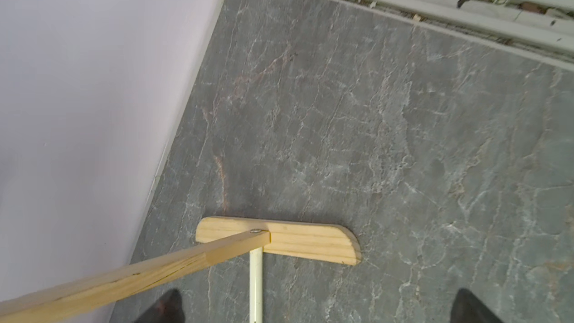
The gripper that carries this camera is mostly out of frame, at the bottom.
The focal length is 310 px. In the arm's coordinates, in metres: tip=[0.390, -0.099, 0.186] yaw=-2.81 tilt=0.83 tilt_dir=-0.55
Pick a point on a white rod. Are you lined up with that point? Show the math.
White rod: pixel (255, 318)
Going straight down, the gripper lands at: (446, 234)
Offset right in the picture ≈ -0.181 m
Offset up in the picture ≈ -0.090 m
Picture right, in the arm's axes = (cos(yaw), sin(yaw)) = (cos(-2.81), sin(-2.81)) = (-0.946, -0.326)
Picture up, in the arm's axes = (-sin(yaw), cos(yaw)) = (0.326, -0.946)
Move = offset right · picture right + offset up · picture up = -0.181 · (-0.946, -0.326) + (-0.090) · (0.326, -0.946) = (0.142, 0.144) m
New position = tip + move = (0.390, -0.099) + (0.142, 0.144) = (0.532, 0.045) m
Length of the move = √(0.142² + 0.144²) = 0.202 m
Lined up (within 0.02 m)? 0.202 ≥ 0.02, so no
